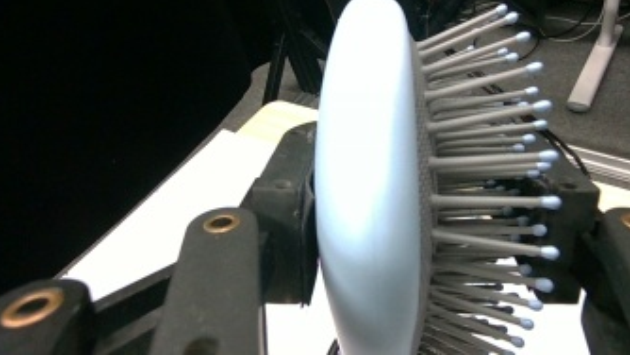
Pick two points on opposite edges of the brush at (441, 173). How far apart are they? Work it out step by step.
Real span ≈ 4.4 cm
Endpoints: (315, 173), (542, 173)
Apparent span = 542 - 315 = 227 px
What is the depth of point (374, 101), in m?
0.070
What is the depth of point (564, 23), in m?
1.720
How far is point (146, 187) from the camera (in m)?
1.226
